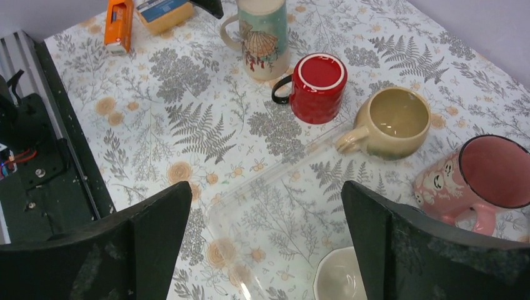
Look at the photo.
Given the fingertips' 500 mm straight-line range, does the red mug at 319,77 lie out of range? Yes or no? No
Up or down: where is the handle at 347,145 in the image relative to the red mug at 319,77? Down
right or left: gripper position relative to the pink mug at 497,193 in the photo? Left
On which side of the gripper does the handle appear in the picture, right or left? Right
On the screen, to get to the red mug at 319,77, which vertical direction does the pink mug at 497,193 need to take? Up
